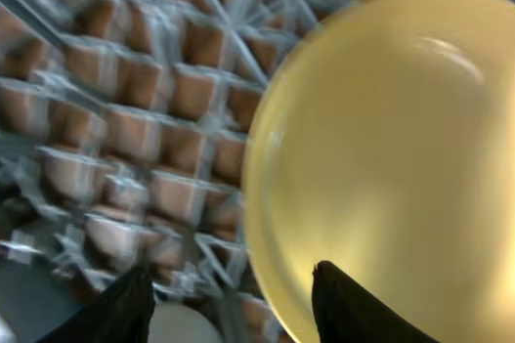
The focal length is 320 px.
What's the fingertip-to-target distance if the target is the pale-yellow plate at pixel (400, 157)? Something like 178 millimeters.
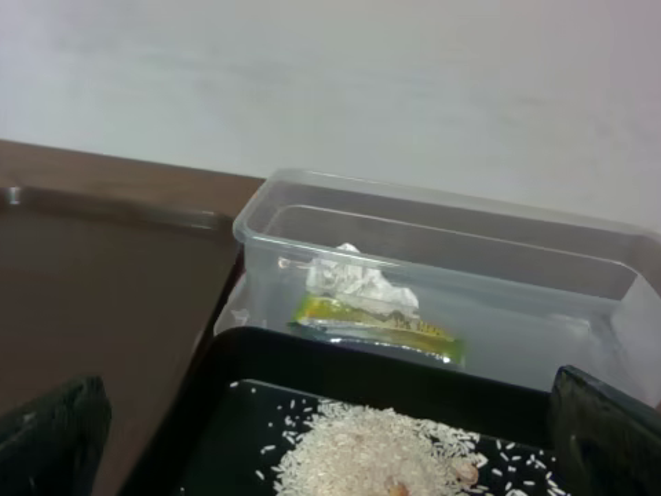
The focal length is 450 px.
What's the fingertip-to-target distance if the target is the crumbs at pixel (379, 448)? Something like 203 millimeters.
